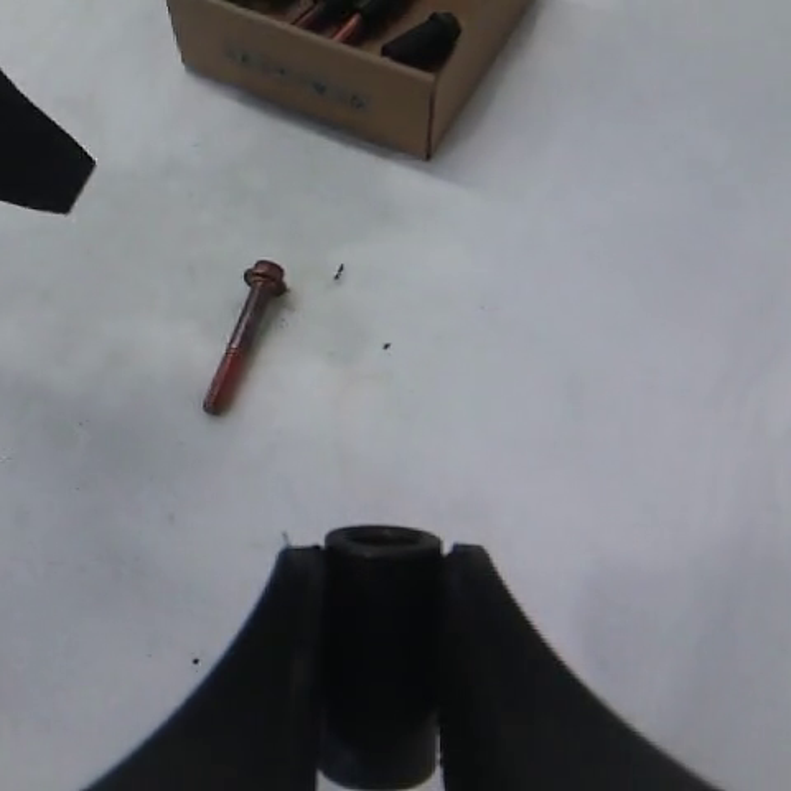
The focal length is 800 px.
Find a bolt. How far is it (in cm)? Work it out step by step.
Pixel: (264, 279)
Edges: (223, 413), (271, 262)
Span in pixels = √((271 − 223)² + (413 − 262)²) = 158 px
Real span ≈ 7.3 cm
Depth = focal length × real span ÷ span in pixels = 800 × 7.3 ÷ 158 = 37.0 cm
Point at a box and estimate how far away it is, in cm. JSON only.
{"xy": [396, 106], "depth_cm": 39.3}
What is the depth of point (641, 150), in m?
0.42
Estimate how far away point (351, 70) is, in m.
0.39
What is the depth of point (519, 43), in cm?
45.5
